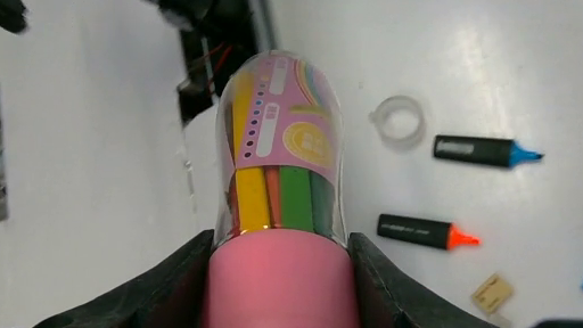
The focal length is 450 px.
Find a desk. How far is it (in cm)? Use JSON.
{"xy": [473, 16], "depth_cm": 45.7}
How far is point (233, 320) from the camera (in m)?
0.10
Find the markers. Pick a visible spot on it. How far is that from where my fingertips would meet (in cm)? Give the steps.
Where the fingertips would meet: at (282, 241), depth ≈ 14.9 cm
Markers: at (421, 231), depth ≈ 44.0 cm
Forward = object depth − fingertip depth = 44.0 − 14.9 = 29.1 cm
Right of the fingertips ≈ 12.5 cm
Down from the fingertips ≈ 2.8 cm
Distance = √(forward² + right² + down²) = √(29.1² + 12.5² + 2.8²) = 31.8 cm
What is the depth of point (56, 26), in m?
0.72
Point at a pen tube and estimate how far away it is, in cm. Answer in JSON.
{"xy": [277, 157], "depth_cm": 13.8}
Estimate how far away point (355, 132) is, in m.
0.49
